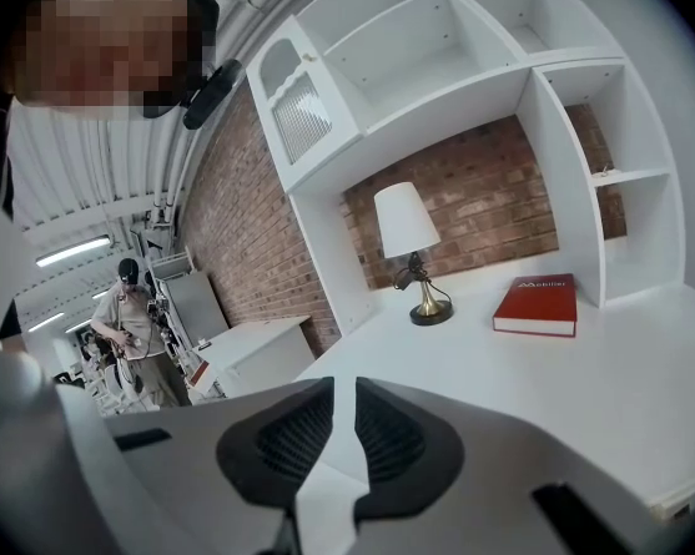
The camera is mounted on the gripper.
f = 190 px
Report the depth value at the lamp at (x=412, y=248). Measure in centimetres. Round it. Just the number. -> 44
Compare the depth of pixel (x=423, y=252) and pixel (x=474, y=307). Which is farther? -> pixel (x=423, y=252)
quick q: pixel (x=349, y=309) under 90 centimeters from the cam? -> yes
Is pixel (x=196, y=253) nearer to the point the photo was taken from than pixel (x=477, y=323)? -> no
